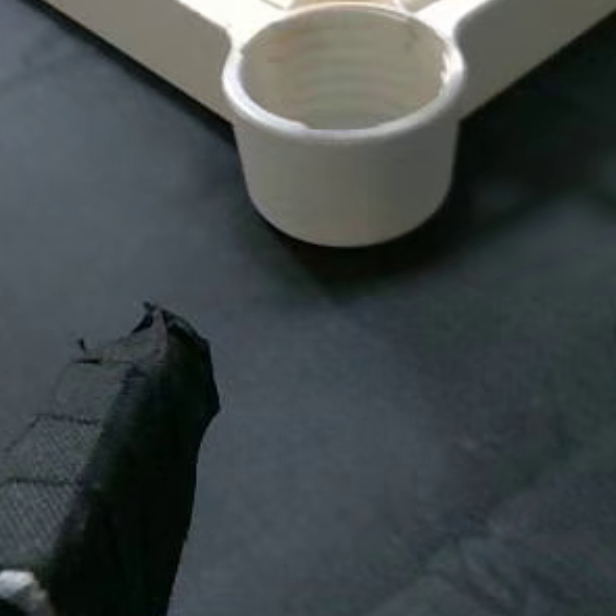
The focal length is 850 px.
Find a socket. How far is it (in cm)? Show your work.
Position in the image: (345, 97)
Opposite edges: (344, 3), (344, 245)
Span in the image = 245 - 3 = 242 px
Physical span ≈ 6.1 cm
Depth = focal length × physical span / span in the image = 850 × 6.1 / 242 = 21.4 cm
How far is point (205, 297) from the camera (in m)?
0.199
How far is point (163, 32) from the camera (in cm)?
24.4
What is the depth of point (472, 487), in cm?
16.2
